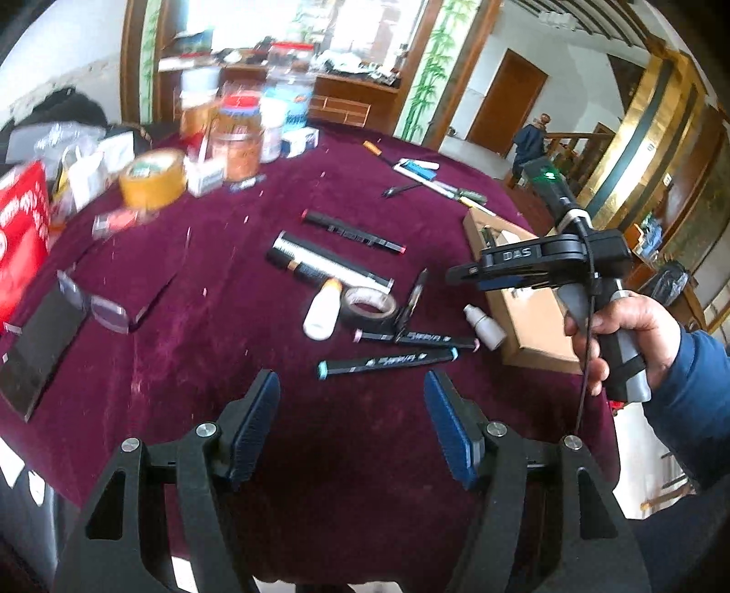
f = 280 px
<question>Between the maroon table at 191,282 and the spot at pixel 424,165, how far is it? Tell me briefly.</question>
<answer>Around 59.4 centimetres.</answer>
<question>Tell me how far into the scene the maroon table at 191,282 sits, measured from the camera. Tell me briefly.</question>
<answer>Estimated at 26.5 centimetres.</answer>
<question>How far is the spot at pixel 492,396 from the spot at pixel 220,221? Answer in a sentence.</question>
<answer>It's about 39.6 centimetres.</answer>
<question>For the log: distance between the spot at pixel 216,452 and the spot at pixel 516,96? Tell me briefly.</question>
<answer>571.0 centimetres</answer>
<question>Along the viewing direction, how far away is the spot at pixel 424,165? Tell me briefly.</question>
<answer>About 62.7 centimetres from the camera.</answer>
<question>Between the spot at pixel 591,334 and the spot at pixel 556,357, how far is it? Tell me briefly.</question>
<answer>About 16.1 centimetres, straight-line.</answer>
